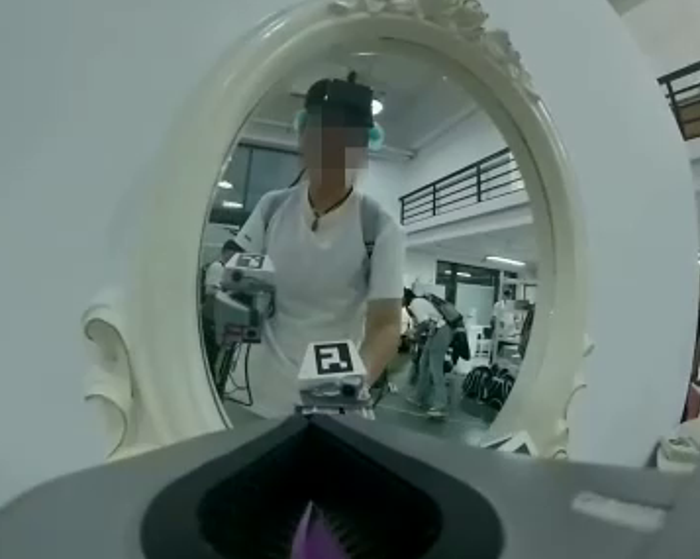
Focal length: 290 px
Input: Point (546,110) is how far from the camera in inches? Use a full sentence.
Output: From the viewpoint of this photo, point (546,110) is 14.0 inches away.
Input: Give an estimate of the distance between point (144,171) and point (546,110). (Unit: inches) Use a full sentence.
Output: The vector from point (144,171) to point (546,110) has a length of 19.5 inches.
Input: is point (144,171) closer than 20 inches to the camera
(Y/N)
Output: Y.
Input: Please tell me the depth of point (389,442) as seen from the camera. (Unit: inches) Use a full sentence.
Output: The estimated depth of point (389,442) from the camera is 3.5 inches.
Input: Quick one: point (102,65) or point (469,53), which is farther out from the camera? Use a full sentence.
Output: Looking at point (469,53) and point (102,65), the one further back is point (469,53).
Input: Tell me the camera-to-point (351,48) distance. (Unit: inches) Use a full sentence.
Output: Along the camera's viewing axis, point (351,48) is 11.1 inches out.
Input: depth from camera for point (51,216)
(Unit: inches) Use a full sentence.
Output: The z-distance from the camera to point (51,216) is 6.5 inches.
